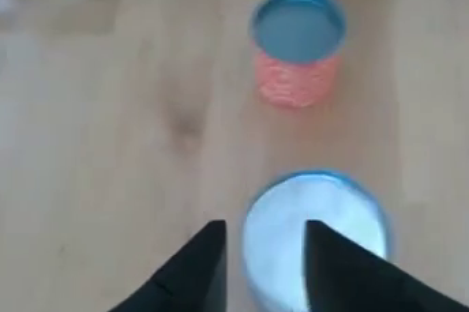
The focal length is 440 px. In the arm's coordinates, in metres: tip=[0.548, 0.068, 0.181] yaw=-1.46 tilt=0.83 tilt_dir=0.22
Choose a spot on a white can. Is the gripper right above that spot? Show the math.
White can: at (277, 239)
Going straight down, the gripper lands at: (273, 307)
Gap right in the picture ≈ 0.003 m
Gap up in the picture ≈ 0.030 m
Picture right, in the arm's axes = (cos(yaw), sin(yaw)) = (cos(-1.46), sin(-1.46)) = (0.111, -0.994)
Picture up, in the arm's axes = (-sin(yaw), cos(yaw)) = (0.994, 0.111)
Move = gap right · picture right + gap up · picture up = 0.003 · (0.111, -0.994) + 0.030 · (0.994, 0.111) = (0.030, 0.000) m
Target = tip + move = (0.548, 0.068) + (0.030, 0.000) = (0.578, 0.068) m
Length of the move = √(0.030² + 0.000²) = 0.030 m
Lined up (within 0.02 m)? 0.030 ≥ 0.02, so no
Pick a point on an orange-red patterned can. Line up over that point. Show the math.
Orange-red patterned can: at (297, 51)
Going straight down, the gripper lands at: (273, 307)
Gap right in the picture ≈ 0.024 m
Gap up in the picture ≈ 0.168 m
Picture right, in the arm's axes = (cos(yaw), sin(yaw)) = (cos(-1.46), sin(-1.46)) = (0.111, -0.994)
Picture up, in the arm's axes = (-sin(yaw), cos(yaw)) = (0.994, 0.111)
Move = gap right · picture right + gap up · picture up = 0.024 · (0.111, -0.994) + 0.168 · (0.994, 0.111) = (0.170, -0.005) m
Target = tip + move = (0.548, 0.068) + (0.170, -0.005) = (0.718, 0.063) m
Length of the move = √(0.170² + (-0.005)²) = 0.170 m
Lined up already (within 0.02 m)? 0.170 ≥ 0.02, so no
